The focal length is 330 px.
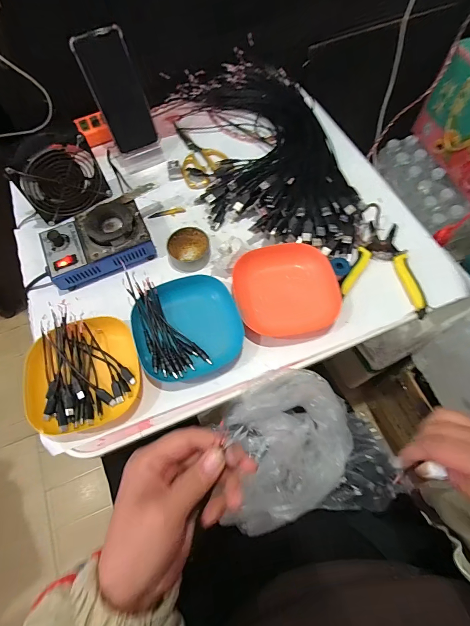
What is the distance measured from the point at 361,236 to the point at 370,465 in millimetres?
322

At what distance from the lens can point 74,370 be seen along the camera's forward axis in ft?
1.364

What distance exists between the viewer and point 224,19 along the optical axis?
1.949ft

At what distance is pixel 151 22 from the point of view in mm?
572

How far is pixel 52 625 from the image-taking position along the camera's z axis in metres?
0.206

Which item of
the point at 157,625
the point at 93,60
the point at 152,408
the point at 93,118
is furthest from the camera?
the point at 93,118

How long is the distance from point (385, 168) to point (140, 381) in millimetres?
989

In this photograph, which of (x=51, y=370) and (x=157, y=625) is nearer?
(x=157, y=625)

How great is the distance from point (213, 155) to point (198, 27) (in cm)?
23.1

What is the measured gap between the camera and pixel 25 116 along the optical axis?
1.856ft

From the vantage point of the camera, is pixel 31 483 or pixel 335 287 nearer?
pixel 335 287

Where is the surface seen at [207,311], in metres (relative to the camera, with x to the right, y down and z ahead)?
(-0.038, -0.001, 0.450)

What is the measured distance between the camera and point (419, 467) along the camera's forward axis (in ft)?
0.865

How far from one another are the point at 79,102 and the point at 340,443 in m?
0.702

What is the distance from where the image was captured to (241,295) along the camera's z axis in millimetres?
467

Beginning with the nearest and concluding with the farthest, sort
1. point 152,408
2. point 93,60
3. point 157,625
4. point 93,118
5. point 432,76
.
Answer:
point 157,625 < point 152,408 < point 93,60 < point 93,118 < point 432,76

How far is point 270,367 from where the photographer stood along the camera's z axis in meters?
0.425

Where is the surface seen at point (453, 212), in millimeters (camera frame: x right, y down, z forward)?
(566, -261, 851)

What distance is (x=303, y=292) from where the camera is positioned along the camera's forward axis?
45.9 centimetres

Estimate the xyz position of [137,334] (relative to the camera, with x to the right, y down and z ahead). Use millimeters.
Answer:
(-128, 28, 430)

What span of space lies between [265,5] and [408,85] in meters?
0.409

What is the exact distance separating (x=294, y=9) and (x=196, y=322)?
2.074 feet

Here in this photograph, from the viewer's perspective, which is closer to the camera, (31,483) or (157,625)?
(157,625)
